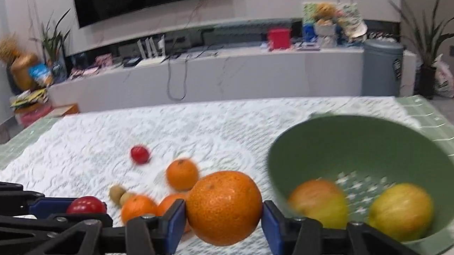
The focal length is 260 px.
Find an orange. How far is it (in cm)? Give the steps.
Position in the image: (223, 204)
Endpoints: (186, 208), (262, 208)
Span in the image = 262 - 186 = 76 px
Real span ≈ 4.0 cm
Distance from the camera = focal length · real span / span in the image = 260 · 4.0 / 76 = 13.7 cm
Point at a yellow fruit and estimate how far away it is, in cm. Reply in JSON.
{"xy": [401, 213], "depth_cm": 18.6}
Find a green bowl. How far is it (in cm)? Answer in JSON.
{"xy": [362, 153], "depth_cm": 30.0}
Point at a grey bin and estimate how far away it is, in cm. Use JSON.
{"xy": [382, 56], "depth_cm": 116.8}
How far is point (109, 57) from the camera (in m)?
1.923
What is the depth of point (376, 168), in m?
0.293
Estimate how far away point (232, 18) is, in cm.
166.0
